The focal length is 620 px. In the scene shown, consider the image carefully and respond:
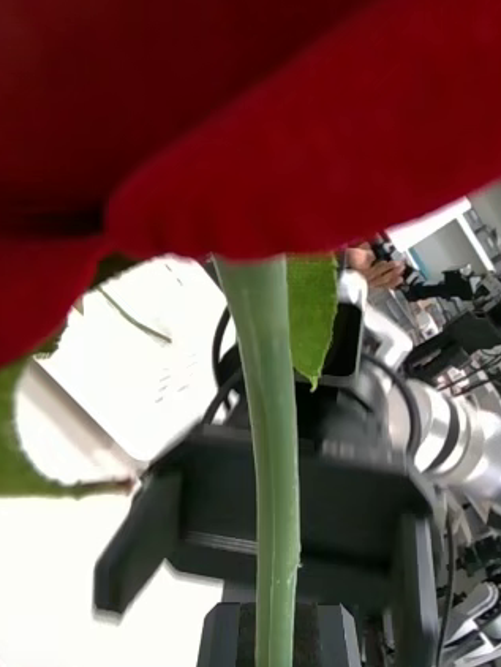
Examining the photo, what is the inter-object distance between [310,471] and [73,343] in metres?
0.498

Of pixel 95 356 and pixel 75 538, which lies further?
pixel 95 356

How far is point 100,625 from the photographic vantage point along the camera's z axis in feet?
1.706

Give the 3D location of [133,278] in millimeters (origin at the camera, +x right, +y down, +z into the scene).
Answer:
(-155, -73, 834)

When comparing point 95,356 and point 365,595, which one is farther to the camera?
point 95,356

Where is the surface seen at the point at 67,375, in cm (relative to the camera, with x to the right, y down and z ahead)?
(-18.4, 4.2, 63.6)

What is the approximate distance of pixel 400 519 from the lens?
226mm

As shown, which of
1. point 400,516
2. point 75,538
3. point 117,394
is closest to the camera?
point 400,516

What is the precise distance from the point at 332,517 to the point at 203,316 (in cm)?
64.1

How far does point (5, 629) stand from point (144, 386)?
344 mm

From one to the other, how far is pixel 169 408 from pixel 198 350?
116 mm

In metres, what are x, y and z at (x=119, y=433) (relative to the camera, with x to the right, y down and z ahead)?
(-0.132, 0.101, 0.638)

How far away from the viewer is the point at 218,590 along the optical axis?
0.670m

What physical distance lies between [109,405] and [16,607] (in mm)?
249

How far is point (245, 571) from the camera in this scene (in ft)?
0.810

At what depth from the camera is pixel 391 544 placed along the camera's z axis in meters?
0.228

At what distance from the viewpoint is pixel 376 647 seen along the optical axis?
223.1cm

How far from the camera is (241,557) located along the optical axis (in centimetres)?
24.8

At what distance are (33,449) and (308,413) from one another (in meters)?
0.368

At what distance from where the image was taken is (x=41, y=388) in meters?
0.617

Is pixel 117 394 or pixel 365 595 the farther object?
pixel 117 394

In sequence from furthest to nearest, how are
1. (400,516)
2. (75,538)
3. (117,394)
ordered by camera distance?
(117,394)
(75,538)
(400,516)

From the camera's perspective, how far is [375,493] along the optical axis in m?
0.229
